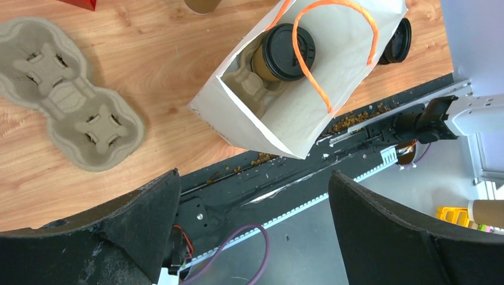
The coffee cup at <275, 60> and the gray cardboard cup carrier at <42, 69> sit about 33.3 cm from each other.
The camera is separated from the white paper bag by 32.1 cm.
